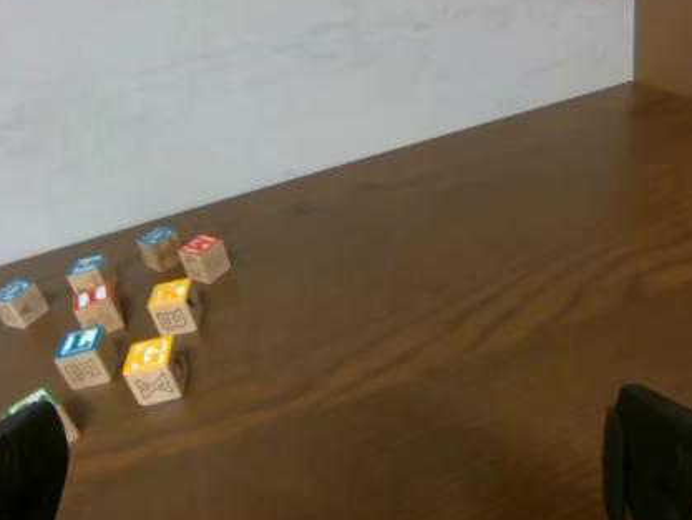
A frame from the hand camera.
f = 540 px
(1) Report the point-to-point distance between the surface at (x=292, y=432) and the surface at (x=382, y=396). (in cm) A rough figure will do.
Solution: 6
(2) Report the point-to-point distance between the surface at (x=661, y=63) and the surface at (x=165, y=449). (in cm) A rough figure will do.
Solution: 69
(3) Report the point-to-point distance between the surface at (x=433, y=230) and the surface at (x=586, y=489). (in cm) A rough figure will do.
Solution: 27
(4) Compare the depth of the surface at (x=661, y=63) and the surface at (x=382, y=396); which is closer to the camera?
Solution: surface at (x=382, y=396)
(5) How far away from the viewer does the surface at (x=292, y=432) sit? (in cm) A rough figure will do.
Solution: 32
